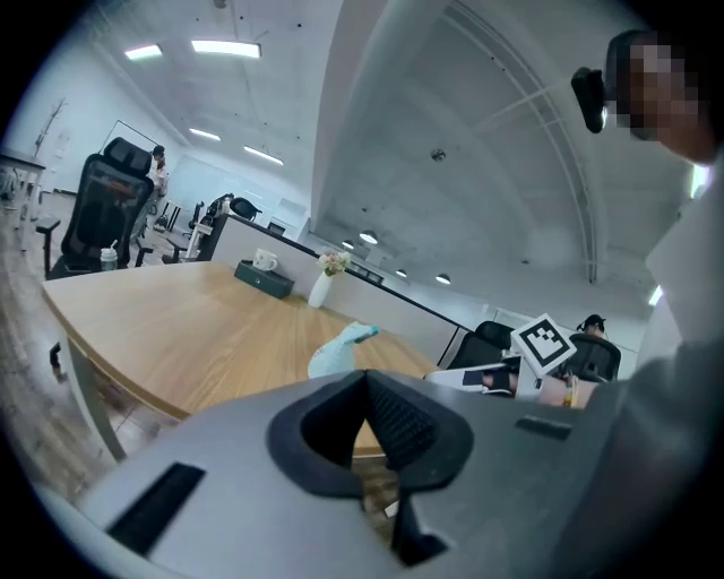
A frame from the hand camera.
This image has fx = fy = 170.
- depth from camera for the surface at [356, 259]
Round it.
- Roughly 687 centimeters
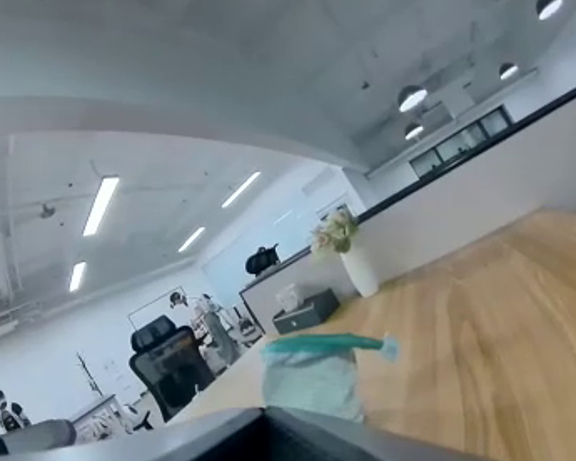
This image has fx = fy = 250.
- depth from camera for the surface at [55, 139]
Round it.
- Roughly 212 centimeters
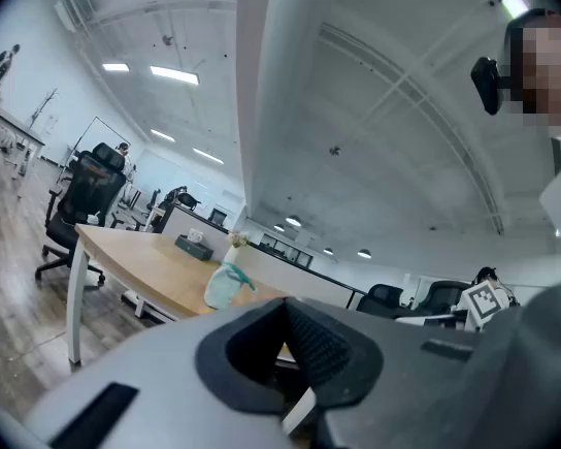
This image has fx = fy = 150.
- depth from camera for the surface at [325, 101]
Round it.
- Roughly 219 centimeters
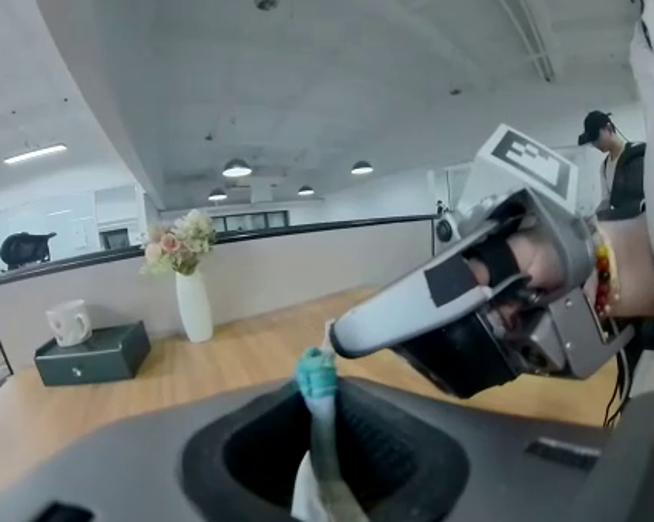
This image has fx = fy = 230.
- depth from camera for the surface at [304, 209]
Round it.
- Roughly 625 centimeters
